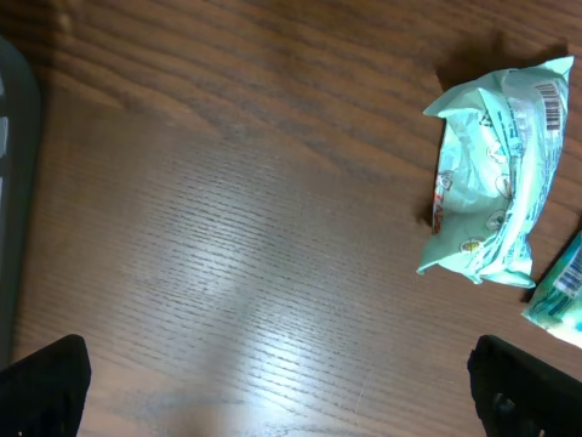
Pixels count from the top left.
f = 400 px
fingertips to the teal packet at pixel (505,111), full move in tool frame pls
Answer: right by 10.7 cm, up by 3.7 cm, forward by 11.5 cm
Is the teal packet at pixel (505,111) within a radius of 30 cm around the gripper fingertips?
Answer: yes
